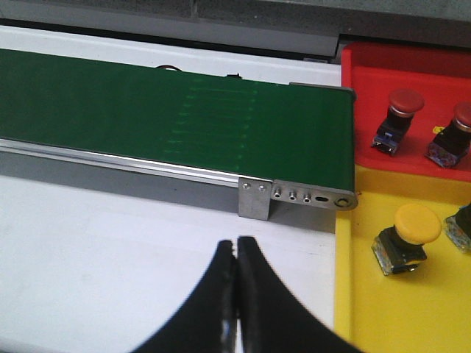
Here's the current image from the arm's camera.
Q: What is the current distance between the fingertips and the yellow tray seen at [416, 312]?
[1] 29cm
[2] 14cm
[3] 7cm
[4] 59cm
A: 1
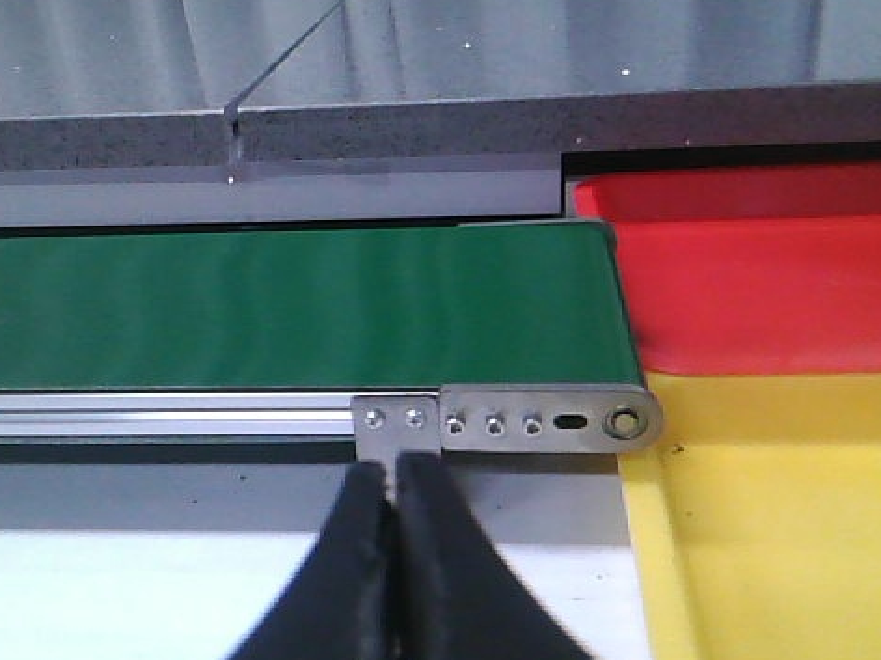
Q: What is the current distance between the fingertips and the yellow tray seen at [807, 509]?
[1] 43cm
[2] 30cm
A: 2
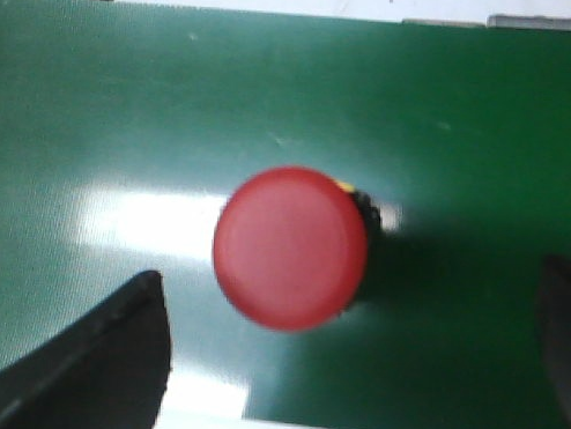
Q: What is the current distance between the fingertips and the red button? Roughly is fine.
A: 2cm.
